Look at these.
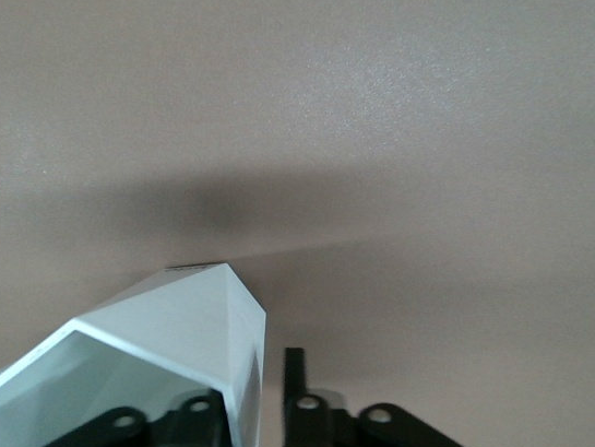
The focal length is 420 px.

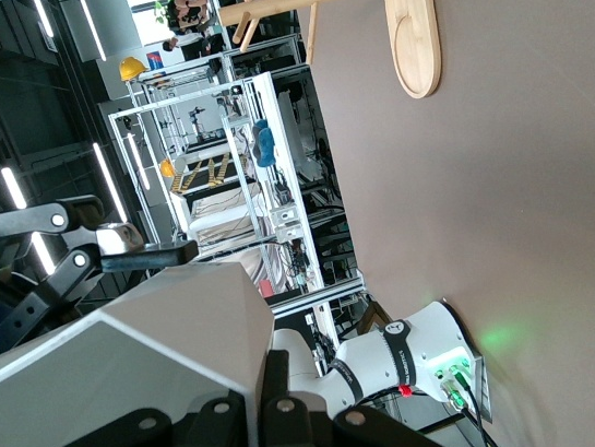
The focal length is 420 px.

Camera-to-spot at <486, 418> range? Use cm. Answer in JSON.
{"result_cm": 86.5}
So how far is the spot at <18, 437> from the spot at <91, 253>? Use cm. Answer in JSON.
{"result_cm": 11.0}
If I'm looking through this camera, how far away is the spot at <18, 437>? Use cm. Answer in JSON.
{"result_cm": 13.3}
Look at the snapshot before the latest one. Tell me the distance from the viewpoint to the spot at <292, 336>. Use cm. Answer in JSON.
{"result_cm": 20.7}
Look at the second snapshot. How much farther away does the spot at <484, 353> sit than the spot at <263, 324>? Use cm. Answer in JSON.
{"result_cm": 61.8}
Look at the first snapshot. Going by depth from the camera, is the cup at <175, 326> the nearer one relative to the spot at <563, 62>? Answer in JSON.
{"result": true}
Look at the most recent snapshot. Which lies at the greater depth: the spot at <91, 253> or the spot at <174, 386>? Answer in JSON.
{"result": "spot at <91, 253>"}
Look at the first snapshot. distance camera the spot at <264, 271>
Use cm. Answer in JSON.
{"result_cm": 20.2}
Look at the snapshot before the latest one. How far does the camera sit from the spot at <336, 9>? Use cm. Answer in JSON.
{"result_cm": 17.8}
